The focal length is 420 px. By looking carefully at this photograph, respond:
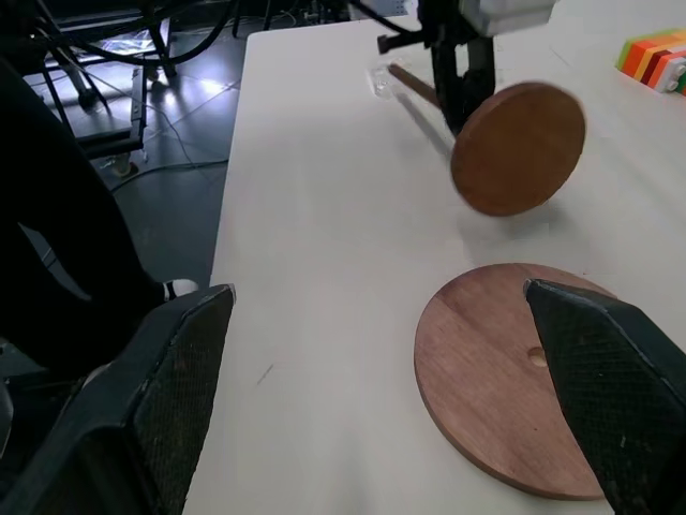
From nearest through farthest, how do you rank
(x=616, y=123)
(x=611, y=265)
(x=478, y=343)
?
1. (x=478, y=343)
2. (x=611, y=265)
3. (x=616, y=123)

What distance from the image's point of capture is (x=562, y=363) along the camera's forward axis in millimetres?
86

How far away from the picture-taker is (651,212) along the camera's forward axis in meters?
0.314

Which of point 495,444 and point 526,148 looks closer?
point 495,444

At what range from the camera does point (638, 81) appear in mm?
448

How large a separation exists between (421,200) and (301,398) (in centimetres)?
18.6

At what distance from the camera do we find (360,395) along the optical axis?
0.237m

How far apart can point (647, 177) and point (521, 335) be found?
0.687 ft

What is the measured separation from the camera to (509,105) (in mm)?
246

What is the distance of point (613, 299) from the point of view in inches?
3.13

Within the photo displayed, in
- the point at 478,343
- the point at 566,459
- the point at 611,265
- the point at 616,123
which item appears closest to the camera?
the point at 566,459

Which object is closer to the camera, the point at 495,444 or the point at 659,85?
the point at 495,444

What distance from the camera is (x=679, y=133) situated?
1.255 ft

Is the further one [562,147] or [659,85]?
[659,85]

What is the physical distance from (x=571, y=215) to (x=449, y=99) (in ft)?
0.420

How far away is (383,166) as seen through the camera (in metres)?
0.377

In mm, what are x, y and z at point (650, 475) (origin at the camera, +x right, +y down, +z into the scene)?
(46, 32, 62)

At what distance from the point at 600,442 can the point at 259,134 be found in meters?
0.411

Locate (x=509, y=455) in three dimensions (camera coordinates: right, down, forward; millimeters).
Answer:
(83, 96, 202)

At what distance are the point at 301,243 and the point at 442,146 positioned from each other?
17.0 centimetres

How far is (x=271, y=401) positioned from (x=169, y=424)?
0.180 metres

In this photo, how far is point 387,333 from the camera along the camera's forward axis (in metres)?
0.262

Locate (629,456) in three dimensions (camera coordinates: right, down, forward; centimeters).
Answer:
(4.6, 3.1, 6.6)
